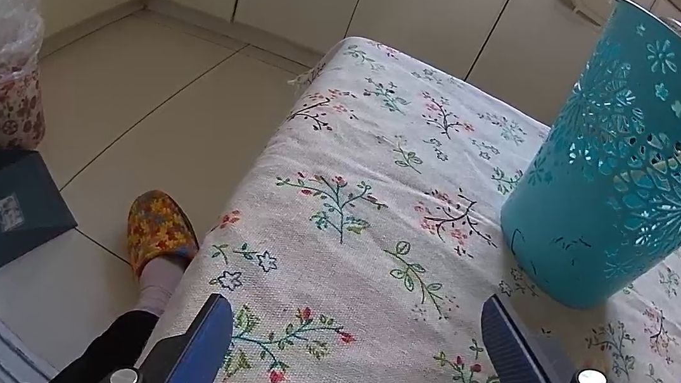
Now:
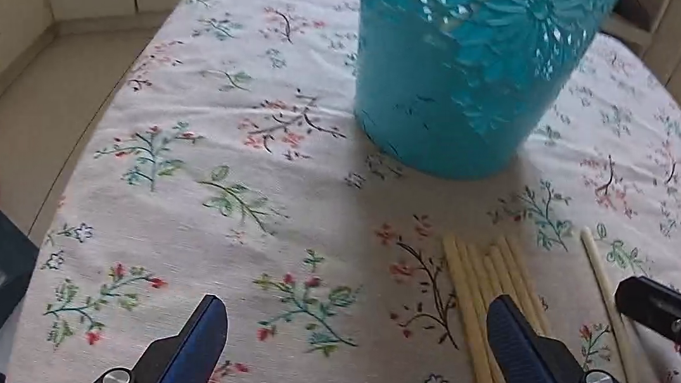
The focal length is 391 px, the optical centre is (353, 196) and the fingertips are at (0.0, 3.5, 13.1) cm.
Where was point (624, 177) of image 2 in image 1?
[669, 331]
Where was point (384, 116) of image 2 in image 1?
[538, 241]
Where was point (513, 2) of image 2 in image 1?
[678, 198]
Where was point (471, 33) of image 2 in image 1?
[642, 209]
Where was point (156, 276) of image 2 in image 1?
[346, 330]
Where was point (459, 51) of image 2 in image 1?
[628, 218]
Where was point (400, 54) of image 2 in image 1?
[580, 203]
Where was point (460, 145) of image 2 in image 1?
[584, 282]
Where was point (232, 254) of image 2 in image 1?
[415, 327]
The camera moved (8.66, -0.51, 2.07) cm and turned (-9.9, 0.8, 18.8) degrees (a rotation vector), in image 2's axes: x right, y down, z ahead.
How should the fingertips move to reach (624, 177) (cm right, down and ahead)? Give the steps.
Same point in image 1: (669, 331)
Lens distortion: too large to triangulate
Depth by eye ≈ 21.8 cm
Right of the camera ≈ 18.4 cm
Down from the camera ≈ -1.3 cm
Offset = (right, down, depth) - fingertips = (18.4, -1.3, 21.8) - (0.0, 3.5, 13.1) = (18.4, -4.8, 8.7) cm
If I closed now, would that point be between the fingertips? no
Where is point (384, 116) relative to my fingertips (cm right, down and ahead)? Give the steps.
Same point in image 1: (538, 241)
Lens distortion: too large to triangulate
Depth by eye ≈ 18.6 cm
Right of the camera = (x - centre x) × depth / focal length = (384 - 353) × 18.6 / 391 = 1.5 cm
Down from the camera = (y - centre y) × depth / focal length = (116 - 196) × 18.6 / 391 = -3.8 cm
Offset = (right, down, depth) - fingertips = (1.5, -3.8, 18.6) - (0.0, 3.5, 13.1) = (1.5, -7.3, 5.5) cm
If I closed now, would that point be between the fingertips? no
